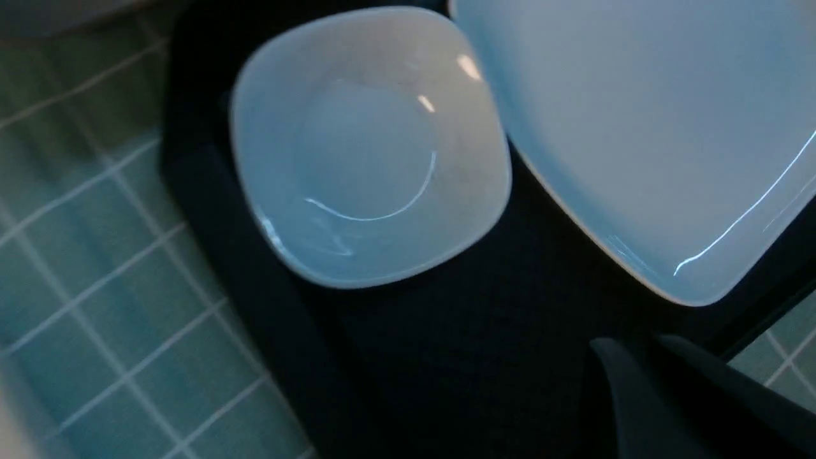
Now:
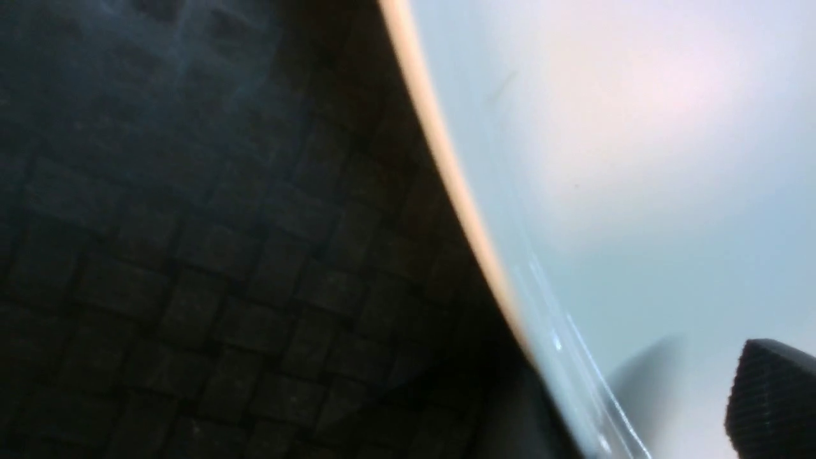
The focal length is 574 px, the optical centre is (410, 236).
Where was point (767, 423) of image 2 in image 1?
on the gripper
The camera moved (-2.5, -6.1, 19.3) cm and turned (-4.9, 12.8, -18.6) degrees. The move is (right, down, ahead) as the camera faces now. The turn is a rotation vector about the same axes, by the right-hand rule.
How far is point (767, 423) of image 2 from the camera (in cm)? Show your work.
Match in image 1: it moves with the camera, so can't triangulate
Depth ~ 10.3 cm
